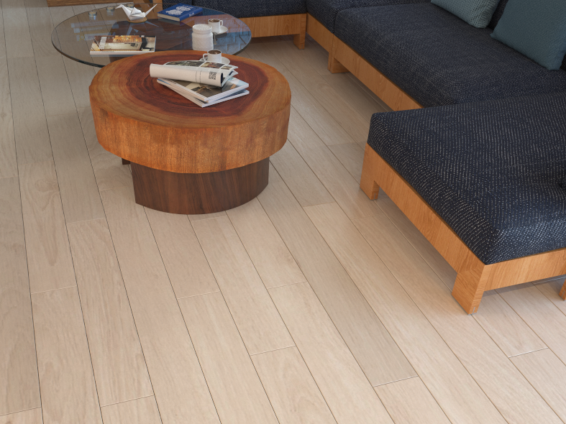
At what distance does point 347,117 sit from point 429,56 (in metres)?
0.59

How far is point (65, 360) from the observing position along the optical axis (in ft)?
6.87

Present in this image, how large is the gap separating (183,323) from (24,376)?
1.89 ft

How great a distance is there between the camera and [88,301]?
236 centimetres

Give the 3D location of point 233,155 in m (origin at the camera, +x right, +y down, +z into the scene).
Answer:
(-0.21, -0.23, 2.73)

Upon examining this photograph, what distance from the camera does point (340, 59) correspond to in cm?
427

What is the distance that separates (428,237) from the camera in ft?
8.56

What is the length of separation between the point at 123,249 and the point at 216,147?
58cm

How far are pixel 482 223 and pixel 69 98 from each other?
2.68 meters

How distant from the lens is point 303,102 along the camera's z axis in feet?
13.2

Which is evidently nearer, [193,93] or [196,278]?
[196,278]

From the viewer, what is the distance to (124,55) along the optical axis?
3355 mm

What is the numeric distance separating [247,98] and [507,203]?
1214 mm

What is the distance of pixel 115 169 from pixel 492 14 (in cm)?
235

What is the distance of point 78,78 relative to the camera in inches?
165

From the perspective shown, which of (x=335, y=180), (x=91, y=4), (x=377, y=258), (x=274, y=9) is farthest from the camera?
(x=91, y=4)

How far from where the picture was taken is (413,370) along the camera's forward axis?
213cm

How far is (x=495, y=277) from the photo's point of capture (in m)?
2.32

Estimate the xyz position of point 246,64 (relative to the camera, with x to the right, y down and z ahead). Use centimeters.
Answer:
(-18, -70, 323)

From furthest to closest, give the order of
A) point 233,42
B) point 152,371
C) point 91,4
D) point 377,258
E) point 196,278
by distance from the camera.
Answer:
1. point 91,4
2. point 233,42
3. point 377,258
4. point 196,278
5. point 152,371

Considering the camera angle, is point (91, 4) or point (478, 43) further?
point (91, 4)

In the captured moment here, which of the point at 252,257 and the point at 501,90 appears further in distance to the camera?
the point at 501,90

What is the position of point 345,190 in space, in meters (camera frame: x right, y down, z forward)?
(0.31, -0.10, 3.15)
